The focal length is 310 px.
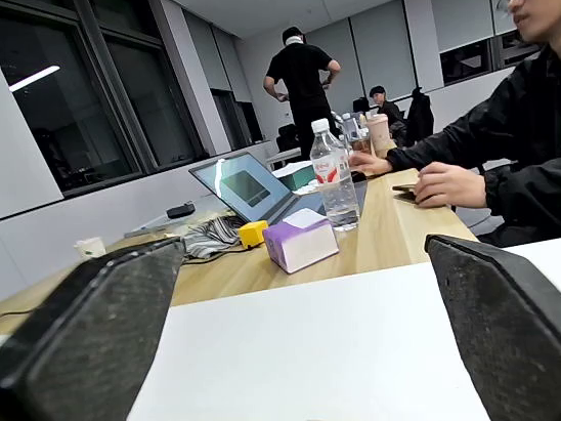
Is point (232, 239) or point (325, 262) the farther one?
point (232, 239)

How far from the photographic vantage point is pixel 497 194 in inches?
21.40

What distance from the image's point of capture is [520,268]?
0.061 metres

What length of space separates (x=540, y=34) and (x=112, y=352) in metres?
0.906

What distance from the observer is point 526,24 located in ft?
2.114

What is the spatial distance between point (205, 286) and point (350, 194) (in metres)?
0.339

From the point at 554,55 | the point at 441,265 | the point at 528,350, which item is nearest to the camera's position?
the point at 528,350

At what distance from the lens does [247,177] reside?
101.1 cm

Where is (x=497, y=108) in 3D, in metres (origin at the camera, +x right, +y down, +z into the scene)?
(0.578, -0.272, 0.820)

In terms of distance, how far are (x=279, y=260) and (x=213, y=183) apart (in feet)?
1.316

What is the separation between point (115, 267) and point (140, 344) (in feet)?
0.066

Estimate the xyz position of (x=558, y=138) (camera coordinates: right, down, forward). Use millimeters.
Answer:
(626, -162, 675)

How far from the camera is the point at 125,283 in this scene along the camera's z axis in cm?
7.0

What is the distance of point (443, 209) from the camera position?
0.598 metres

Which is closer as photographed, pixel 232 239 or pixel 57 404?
pixel 57 404

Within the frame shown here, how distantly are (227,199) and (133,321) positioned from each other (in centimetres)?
77.0

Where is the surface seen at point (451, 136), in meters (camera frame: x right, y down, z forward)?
(0.511, -0.219, 0.919)

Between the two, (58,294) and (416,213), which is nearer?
(58,294)

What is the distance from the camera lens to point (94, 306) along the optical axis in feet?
0.203

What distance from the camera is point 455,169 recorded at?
23.99 inches

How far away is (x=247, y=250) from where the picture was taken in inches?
27.44

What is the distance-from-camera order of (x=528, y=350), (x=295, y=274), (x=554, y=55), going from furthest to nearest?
(x=554, y=55), (x=295, y=274), (x=528, y=350)

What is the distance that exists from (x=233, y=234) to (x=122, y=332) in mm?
752
